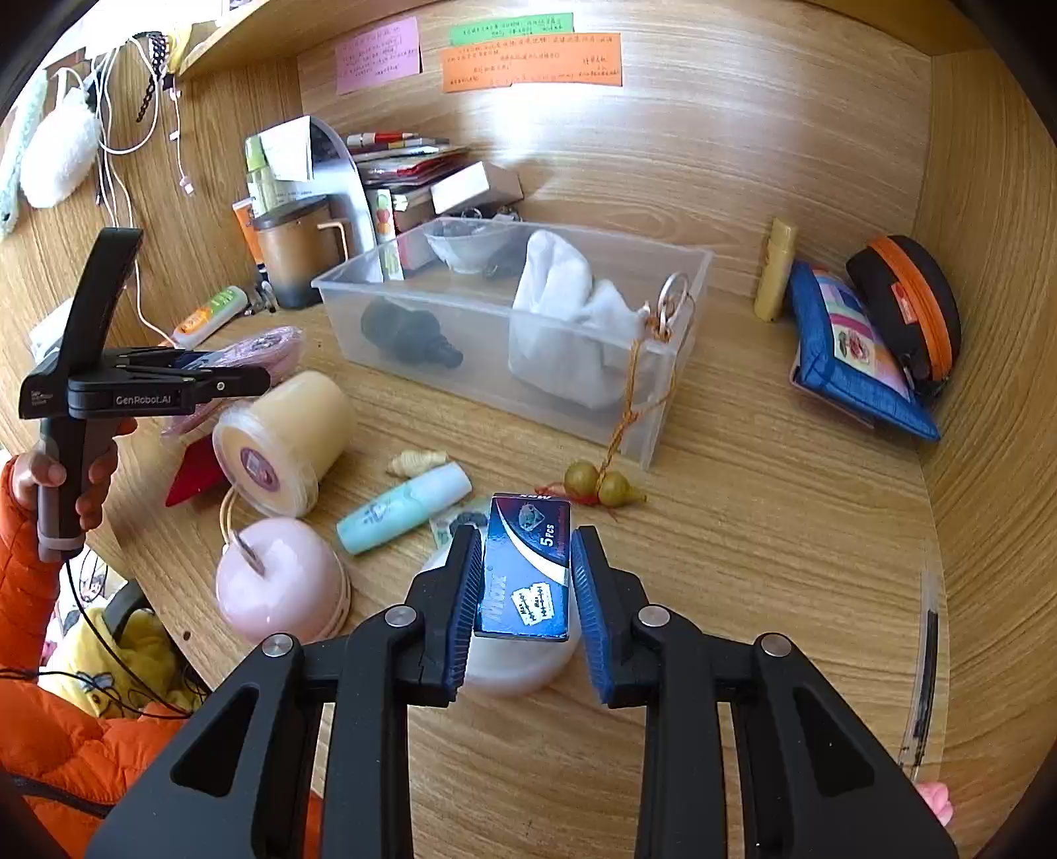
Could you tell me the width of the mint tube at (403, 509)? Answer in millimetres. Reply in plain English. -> For the mint tube at (403, 509), the width is 23 mm.
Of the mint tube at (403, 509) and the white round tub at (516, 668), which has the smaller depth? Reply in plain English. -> Out of the mint tube at (403, 509) and the white round tub at (516, 668), closest to the camera is the white round tub.
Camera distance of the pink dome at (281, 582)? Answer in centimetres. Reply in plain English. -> The pink dome at (281, 582) lies at roughly 13.4 cm from the camera.
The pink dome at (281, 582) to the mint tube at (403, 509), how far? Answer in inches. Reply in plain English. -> The direct distance between the pink dome at (281, 582) and the mint tube at (403, 509) works out to 2.8 in.
